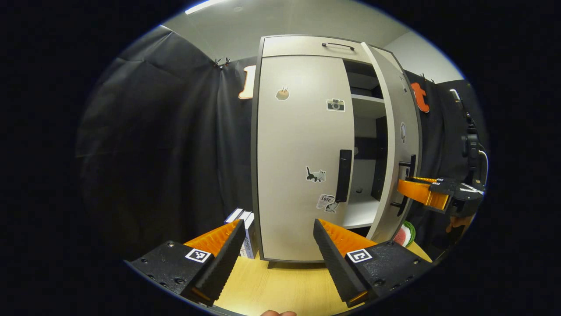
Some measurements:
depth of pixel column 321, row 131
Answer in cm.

32.7

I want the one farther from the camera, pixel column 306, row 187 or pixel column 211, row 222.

pixel column 211, row 222

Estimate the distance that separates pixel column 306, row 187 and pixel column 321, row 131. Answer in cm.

16.5

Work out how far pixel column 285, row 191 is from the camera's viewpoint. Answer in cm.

36.0

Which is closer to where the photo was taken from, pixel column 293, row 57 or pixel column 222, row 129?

pixel column 293, row 57

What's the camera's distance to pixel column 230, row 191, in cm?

84.0

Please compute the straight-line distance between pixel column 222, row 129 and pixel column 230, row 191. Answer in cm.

45.4

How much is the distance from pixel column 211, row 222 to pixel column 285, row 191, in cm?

65.7

